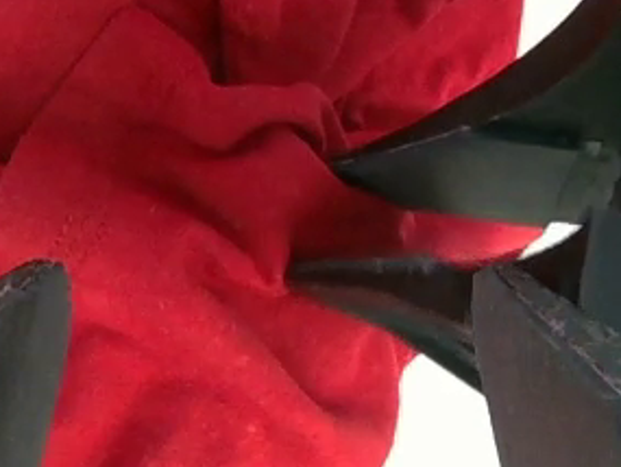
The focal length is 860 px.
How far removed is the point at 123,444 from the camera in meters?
0.24

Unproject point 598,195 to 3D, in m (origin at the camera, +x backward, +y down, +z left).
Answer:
(-0.198, -0.009, -0.067)

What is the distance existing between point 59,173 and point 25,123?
0.070ft

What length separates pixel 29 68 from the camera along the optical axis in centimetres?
20.5

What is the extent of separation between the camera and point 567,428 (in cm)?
9.9

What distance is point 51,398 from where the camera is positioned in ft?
0.46

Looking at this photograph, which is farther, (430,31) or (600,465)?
(430,31)

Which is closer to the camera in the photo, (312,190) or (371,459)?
(312,190)

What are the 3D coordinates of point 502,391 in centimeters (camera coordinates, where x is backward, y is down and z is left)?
(-13.1, 2.4, -2.9)

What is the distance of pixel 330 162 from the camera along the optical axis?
0.23 m

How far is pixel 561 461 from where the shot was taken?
10.2 centimetres

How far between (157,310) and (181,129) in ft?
0.15

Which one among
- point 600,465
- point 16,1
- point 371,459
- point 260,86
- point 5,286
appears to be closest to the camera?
point 600,465

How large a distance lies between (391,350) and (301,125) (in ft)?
0.26

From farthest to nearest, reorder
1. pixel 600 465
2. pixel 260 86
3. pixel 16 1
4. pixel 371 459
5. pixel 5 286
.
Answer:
pixel 371 459 → pixel 260 86 → pixel 16 1 → pixel 5 286 → pixel 600 465

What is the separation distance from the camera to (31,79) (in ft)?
0.68

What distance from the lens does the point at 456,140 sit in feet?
0.64

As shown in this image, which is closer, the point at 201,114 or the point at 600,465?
the point at 600,465

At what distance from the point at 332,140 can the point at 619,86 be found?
9.1cm

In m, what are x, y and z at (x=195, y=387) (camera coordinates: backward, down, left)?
(-0.229, 0.040, 0.031)

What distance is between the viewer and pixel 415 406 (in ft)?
1.32

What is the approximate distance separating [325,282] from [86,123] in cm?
7.2

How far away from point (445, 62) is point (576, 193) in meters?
0.10
